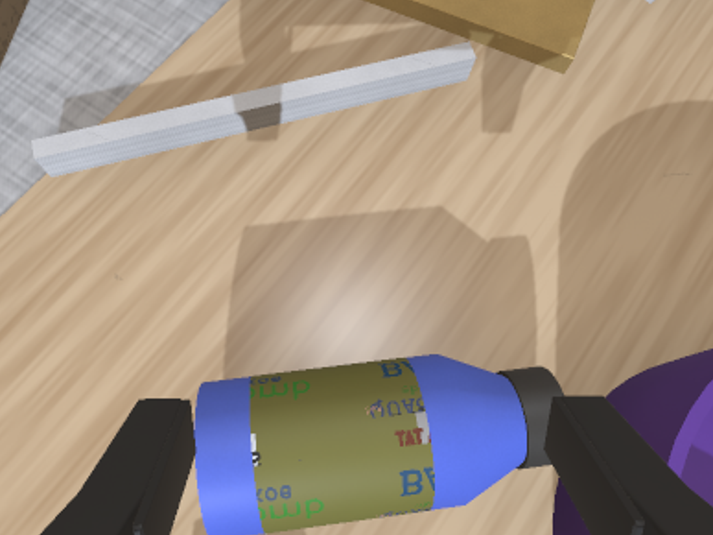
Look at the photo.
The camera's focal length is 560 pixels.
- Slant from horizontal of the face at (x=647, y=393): 89°
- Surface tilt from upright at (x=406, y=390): 60°
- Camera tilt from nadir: 19°
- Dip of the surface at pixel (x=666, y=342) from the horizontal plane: 0°
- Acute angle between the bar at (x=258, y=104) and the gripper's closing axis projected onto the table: 16°
